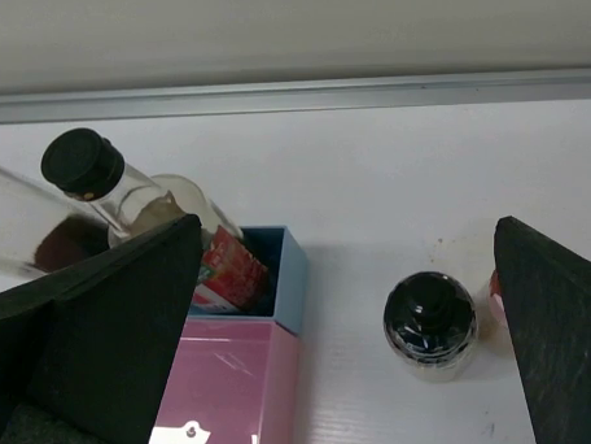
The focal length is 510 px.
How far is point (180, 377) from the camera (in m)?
0.426
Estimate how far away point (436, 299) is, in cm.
29.0
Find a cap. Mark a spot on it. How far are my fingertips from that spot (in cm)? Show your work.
Where the fingertips would meet: pixel (345, 228), depth: about 14.9 cm
Cap: pixel (82, 162), depth: about 23.7 cm
Ahead = object depth - fingertip depth = 23.7 - 14.9 = 8.8 cm
Right of the fingertips: about -12.7 cm
Down from the fingertips: about -1.9 cm
Total distance = sqrt(ahead^2 + right^2 + down^2) = sqrt(8.8^2 + (-12.7)^2 + (-1.9)^2) = 15.6 cm
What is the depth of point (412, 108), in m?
0.528
